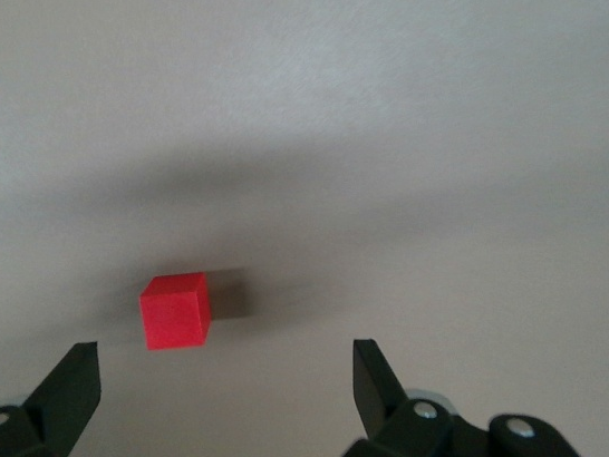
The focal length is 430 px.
* **side shift to align with the matte red cube (mm; count right as positive):** -35
* **forward gap from the gripper tips along the approach axis to the matte red cube (mm):** 85
